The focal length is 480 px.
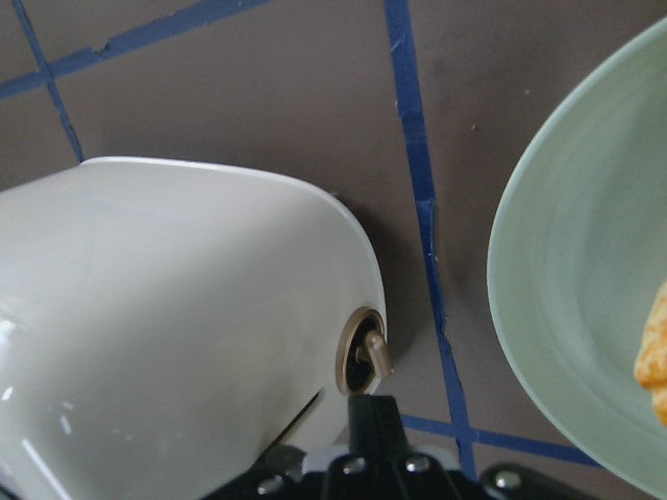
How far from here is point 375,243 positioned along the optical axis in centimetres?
24.3

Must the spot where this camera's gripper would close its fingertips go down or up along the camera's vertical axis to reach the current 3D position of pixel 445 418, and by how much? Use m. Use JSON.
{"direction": "down", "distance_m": 0.036}

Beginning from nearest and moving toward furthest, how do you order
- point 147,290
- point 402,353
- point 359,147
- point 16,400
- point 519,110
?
point 16,400 < point 147,290 < point 519,110 < point 359,147 < point 402,353

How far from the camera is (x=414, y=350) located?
26.0cm

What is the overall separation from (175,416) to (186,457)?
13 millimetres

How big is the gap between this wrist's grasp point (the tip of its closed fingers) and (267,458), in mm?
36

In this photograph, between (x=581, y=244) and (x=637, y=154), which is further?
(x=581, y=244)

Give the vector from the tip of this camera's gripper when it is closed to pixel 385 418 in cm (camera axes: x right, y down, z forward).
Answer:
(0.2, -0.9, -2.0)

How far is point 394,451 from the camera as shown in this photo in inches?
4.80

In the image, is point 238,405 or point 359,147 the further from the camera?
point 359,147

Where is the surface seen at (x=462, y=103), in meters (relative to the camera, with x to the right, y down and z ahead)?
(0.050, -0.059, 0.193)

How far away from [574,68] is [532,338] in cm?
10.5

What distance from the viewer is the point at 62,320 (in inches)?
5.37

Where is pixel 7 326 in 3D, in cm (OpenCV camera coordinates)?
(-9.3, 2.2, 13.6)

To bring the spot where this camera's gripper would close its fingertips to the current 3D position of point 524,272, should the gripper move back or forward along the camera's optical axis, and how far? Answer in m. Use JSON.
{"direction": "forward", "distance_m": 0.032}

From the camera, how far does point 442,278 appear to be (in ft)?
0.763

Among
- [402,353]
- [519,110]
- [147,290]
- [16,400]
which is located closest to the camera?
[16,400]

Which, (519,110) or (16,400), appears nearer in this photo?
(16,400)

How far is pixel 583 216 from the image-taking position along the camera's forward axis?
18.2cm

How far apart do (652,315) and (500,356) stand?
3.09 inches

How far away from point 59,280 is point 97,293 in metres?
0.018

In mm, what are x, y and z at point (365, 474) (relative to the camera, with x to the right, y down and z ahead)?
(7, 51, 110)

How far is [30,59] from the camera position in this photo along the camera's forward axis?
0.315 metres

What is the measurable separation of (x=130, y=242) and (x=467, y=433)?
20.1 centimetres

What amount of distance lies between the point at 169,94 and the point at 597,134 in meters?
0.215

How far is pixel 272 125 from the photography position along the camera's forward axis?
0.798 ft

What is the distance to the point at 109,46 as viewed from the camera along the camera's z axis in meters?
0.275
